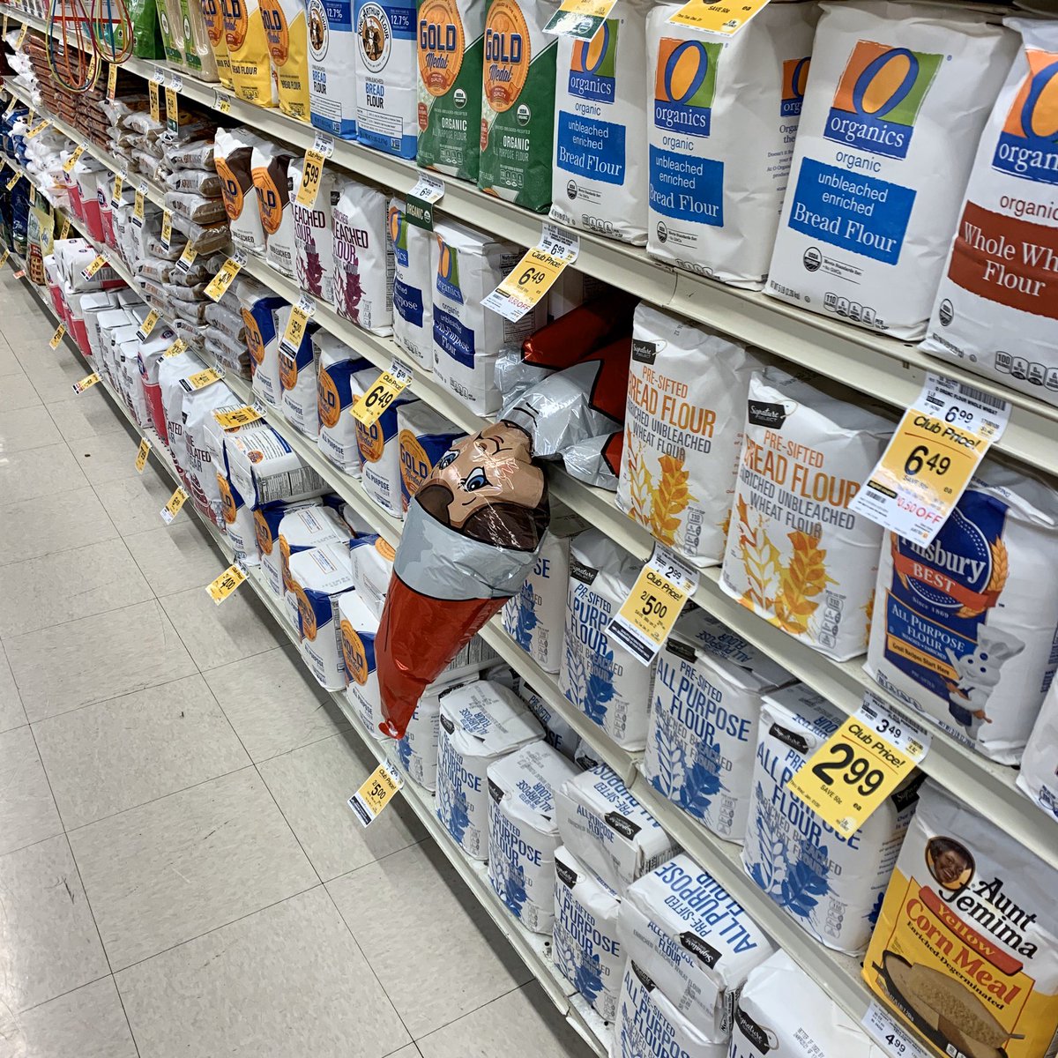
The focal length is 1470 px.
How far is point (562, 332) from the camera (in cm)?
161.8
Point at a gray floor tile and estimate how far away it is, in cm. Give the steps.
Position in the image: (189, 866)
Opposite edges: (91, 899), (287, 827)
Span in pixels = sqrt((287 - 91)**2 + (899 - 827)**2) = 209 px
Physical span ~ 30.8 cm
Depth = focal length * physical span / span in pixels = 1470 * 30.8 / 209 = 216.6 cm
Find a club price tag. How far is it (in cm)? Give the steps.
Position in the image: (931, 459)
Opposite edges: (884, 525), (978, 390)
Span in pixels = sqrt((978 - 884)**2 + (525 - 390)**2) = 165 px
Physical span ~ 12.6 cm
Depth = focal length * physical span / span in pixels = 1470 * 12.6 / 165 = 112.3 cm
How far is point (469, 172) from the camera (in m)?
1.606
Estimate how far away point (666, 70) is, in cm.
124.3
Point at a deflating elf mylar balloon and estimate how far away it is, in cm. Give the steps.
Position in the image: (457, 560)
Opposite edges: (381, 729), (518, 427)
Span in pixels = sqrt((518 - 381)**2 + (729 - 427)**2) = 332 px
Physical span ~ 35.3 cm
Depth = focal length * physical span / span in pixels = 1470 * 35.3 / 332 = 156.3 cm
